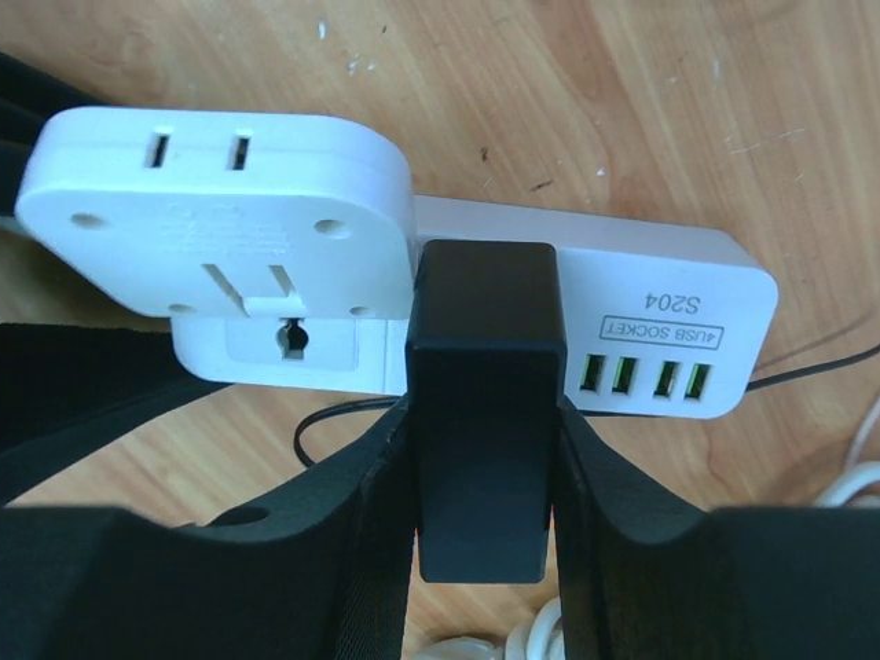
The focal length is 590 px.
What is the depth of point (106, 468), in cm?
20.9
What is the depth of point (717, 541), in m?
0.038
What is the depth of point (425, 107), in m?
0.159
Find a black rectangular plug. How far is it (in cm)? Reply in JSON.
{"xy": [486, 344], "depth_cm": 10.9}
